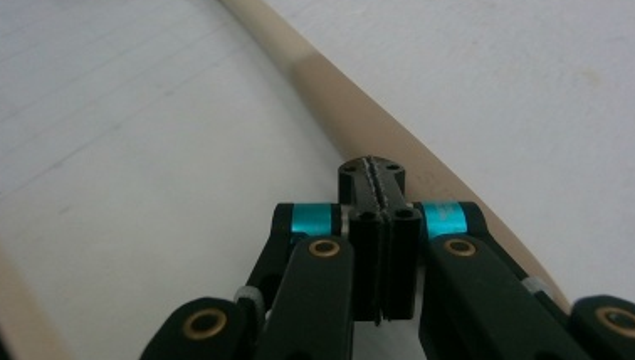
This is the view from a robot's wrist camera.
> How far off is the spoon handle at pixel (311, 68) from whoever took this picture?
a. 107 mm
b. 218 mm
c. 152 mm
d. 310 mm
c. 152 mm
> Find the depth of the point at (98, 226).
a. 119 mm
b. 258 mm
a. 119 mm
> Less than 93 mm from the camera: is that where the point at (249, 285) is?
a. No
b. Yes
b. Yes
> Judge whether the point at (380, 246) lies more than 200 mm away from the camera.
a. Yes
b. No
b. No
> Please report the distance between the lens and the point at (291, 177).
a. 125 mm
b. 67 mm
a. 125 mm
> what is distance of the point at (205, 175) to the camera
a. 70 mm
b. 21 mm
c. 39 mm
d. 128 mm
d. 128 mm
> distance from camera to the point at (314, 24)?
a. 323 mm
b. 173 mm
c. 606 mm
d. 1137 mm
b. 173 mm
